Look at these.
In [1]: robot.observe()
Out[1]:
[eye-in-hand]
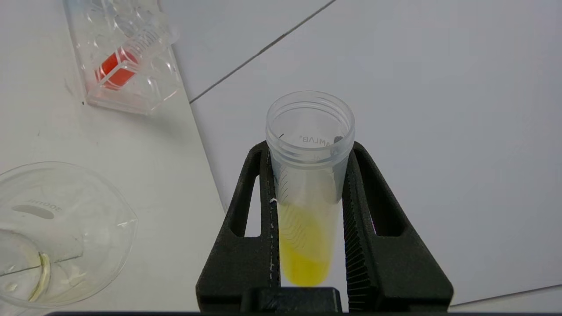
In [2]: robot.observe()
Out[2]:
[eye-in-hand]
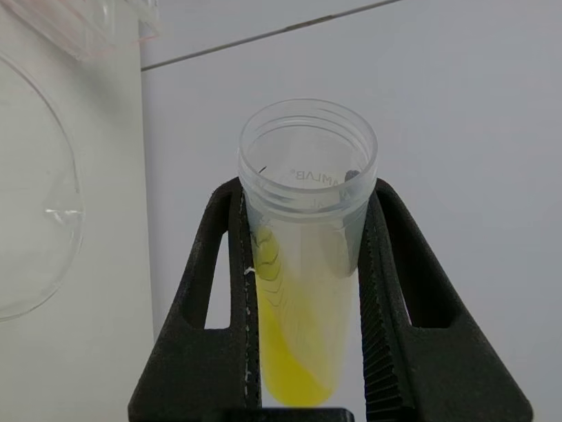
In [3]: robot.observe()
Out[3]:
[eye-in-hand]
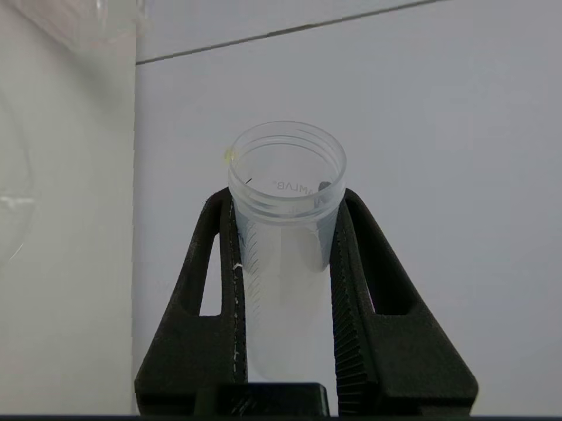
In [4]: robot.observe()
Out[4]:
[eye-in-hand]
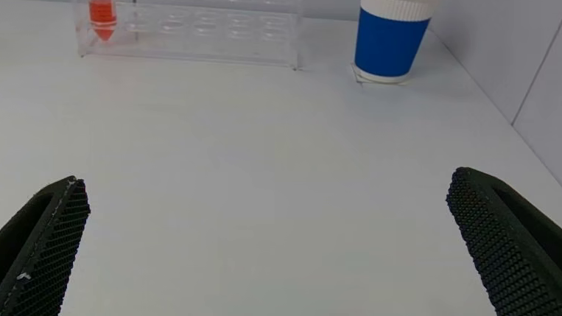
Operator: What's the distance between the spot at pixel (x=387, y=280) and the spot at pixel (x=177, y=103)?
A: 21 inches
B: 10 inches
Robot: B
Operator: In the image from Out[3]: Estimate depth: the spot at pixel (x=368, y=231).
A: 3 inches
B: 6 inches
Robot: B
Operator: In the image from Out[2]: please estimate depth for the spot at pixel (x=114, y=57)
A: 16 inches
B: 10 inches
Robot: A
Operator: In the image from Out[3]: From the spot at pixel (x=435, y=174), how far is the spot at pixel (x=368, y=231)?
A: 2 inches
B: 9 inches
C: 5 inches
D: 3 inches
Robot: B
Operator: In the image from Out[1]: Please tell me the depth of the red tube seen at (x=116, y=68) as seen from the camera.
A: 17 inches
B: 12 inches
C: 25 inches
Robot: B
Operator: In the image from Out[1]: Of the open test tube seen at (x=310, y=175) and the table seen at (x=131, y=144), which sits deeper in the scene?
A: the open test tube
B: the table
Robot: B
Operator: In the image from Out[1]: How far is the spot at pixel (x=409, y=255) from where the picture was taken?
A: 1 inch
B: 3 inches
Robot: B
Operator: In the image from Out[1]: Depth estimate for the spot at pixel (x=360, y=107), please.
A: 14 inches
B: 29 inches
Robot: A
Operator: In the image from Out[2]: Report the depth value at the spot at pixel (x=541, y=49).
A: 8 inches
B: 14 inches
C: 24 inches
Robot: B
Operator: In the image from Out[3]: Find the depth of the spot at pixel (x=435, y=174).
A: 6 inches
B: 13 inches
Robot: B
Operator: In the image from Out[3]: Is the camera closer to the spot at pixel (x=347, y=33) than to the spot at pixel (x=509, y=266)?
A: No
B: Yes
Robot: A
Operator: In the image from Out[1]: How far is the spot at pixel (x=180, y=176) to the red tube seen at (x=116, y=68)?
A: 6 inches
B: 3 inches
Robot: A
